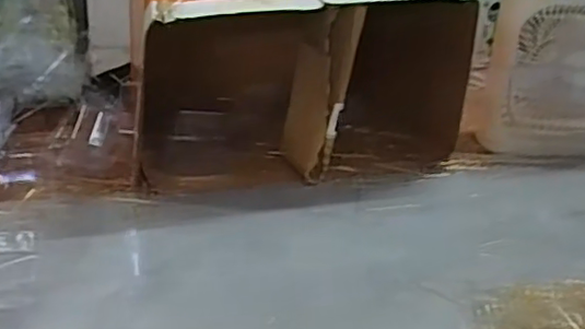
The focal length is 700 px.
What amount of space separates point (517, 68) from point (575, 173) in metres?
0.149

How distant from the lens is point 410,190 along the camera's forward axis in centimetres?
76.3

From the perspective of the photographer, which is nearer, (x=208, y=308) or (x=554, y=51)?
(x=208, y=308)

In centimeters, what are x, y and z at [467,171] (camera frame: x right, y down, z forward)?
(19.9, 0.7, 81.7)

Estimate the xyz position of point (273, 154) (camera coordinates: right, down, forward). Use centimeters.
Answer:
(-2.2, -1.1, 80.6)

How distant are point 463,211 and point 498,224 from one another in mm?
36

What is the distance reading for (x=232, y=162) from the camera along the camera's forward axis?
30.66 inches

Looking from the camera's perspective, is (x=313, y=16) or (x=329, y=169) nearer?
(x=313, y=16)

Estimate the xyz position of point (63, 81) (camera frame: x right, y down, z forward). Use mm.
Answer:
(-294, -107, 883)

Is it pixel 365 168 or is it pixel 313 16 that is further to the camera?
pixel 365 168

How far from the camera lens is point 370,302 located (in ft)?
1.926

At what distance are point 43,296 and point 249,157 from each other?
30.4 cm

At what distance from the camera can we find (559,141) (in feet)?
2.861

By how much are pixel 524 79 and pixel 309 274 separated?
1.430ft

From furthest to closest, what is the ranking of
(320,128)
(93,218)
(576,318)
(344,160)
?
1. (344,160)
2. (320,128)
3. (93,218)
4. (576,318)

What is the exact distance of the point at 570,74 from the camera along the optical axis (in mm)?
867

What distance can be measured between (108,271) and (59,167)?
0.644ft

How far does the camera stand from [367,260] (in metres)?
0.641

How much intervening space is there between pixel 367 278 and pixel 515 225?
0.205m

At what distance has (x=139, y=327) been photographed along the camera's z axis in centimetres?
54.6

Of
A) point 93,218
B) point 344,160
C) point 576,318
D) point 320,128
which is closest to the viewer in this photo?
point 576,318

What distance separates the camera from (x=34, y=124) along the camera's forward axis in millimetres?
869

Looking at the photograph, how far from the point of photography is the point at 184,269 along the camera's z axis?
61.2 cm
